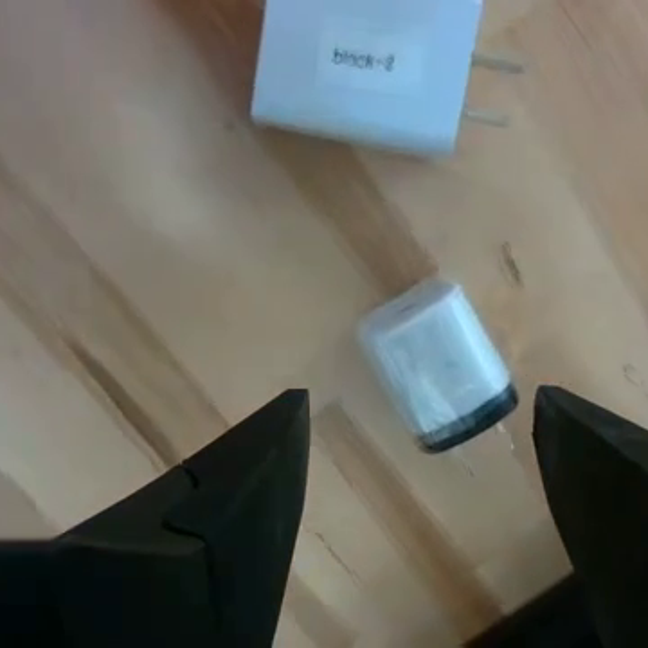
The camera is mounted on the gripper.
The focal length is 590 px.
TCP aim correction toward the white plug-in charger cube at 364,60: 14 mm to the left, 64 mm up
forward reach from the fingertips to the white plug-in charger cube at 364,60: 44 mm
